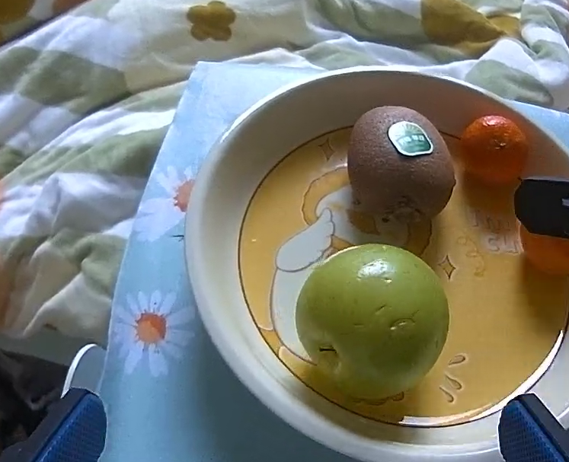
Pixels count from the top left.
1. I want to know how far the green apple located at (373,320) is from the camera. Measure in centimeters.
Approximately 13.8 cm.
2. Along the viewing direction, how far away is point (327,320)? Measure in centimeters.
The camera is 14.3 cm from point (327,320).
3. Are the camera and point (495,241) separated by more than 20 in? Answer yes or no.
no
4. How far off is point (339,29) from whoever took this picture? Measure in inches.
Estimated at 24.0 in.
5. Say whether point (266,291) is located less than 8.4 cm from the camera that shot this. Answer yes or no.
no
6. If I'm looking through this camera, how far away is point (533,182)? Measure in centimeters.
Roughly 14.3 cm.
